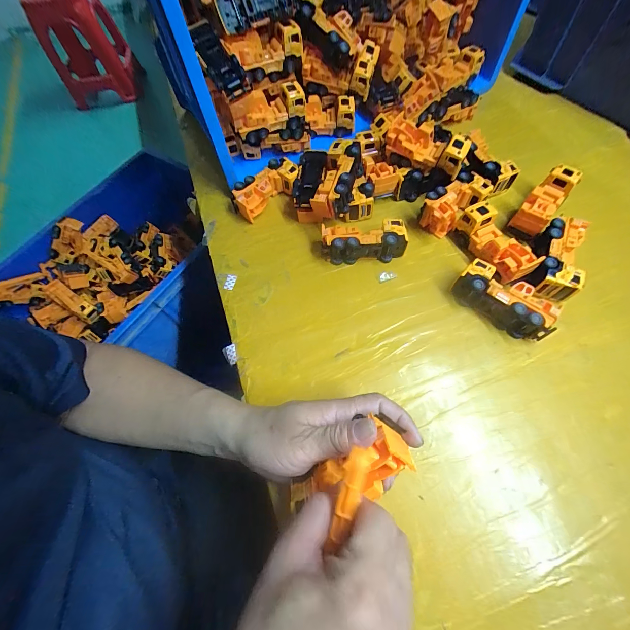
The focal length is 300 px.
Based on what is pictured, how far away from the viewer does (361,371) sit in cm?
32.5

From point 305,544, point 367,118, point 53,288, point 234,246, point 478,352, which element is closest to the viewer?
point 305,544

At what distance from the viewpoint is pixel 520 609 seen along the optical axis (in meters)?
0.234

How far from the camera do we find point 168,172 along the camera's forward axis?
73.1 cm

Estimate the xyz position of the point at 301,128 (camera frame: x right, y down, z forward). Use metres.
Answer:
(-0.019, -0.261, 0.420)

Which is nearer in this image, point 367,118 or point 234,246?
point 234,246

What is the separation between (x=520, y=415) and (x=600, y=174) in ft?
1.366

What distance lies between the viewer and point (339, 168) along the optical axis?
0.368 meters

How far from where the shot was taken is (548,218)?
1.170 feet

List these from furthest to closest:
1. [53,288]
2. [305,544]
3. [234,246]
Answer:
[53,288] > [234,246] > [305,544]

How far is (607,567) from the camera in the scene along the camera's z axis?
0.244m

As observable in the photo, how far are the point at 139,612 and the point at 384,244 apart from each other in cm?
40.4

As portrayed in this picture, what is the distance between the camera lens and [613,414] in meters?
0.292

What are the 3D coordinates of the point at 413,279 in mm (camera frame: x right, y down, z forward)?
(120, -43, 370)

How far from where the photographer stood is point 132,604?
23.0cm

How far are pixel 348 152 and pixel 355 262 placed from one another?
5.34 inches

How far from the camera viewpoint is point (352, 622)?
14.0cm

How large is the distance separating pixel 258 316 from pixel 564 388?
332mm

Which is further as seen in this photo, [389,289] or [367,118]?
[367,118]

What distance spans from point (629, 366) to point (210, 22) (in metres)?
0.597

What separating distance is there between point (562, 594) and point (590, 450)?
12.0cm

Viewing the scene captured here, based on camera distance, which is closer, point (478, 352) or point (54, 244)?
point (478, 352)

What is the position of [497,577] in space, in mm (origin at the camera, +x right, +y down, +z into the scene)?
(147, 212, 244)
